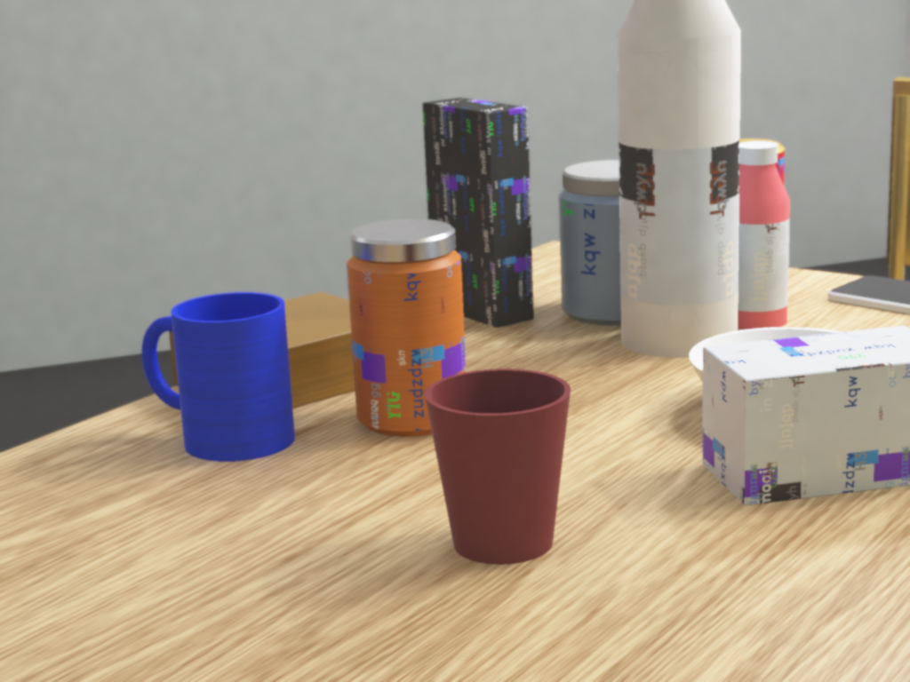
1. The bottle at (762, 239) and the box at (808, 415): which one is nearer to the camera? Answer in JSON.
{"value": "box"}
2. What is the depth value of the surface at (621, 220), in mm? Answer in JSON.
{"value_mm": 1139}
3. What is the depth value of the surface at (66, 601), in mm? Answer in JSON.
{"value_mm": 782}
